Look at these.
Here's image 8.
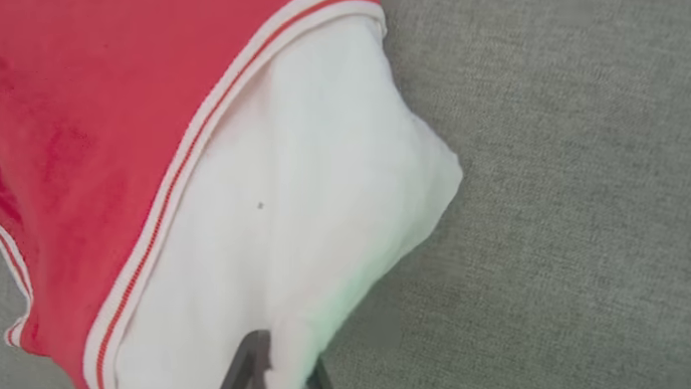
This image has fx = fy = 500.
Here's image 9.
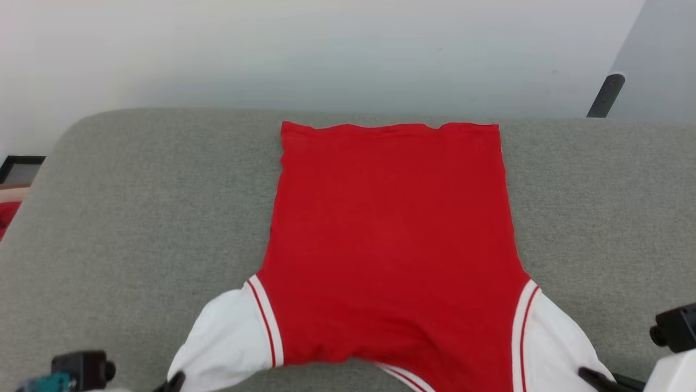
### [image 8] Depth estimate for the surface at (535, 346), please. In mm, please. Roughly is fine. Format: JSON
{"result_mm": 157}

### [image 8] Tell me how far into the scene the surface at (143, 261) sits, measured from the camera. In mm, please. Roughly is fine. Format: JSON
{"result_mm": 145}

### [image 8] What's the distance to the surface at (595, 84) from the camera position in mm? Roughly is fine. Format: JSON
{"result_mm": 173}

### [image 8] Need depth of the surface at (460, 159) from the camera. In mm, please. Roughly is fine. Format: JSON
{"result_mm": 173}

